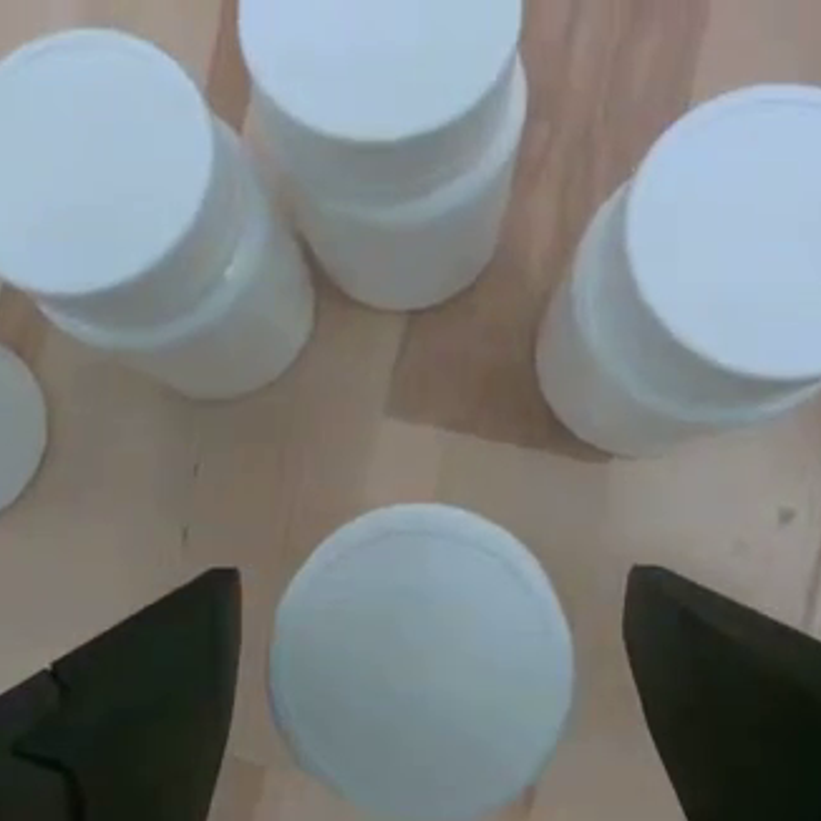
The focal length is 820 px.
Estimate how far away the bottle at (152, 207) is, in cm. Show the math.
Actual size: about 3.4 cm
Opposite edges: (37, 302), (236, 139)
Size in the image = sqrt((236 - 37)^2 + (302 - 139)^2) = 257 px
Distance = focal length * actual size / size in the image = 820 * 3.4 / 257 = 10.8 cm
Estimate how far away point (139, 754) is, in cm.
7.1
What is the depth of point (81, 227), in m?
0.102
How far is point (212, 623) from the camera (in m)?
0.090
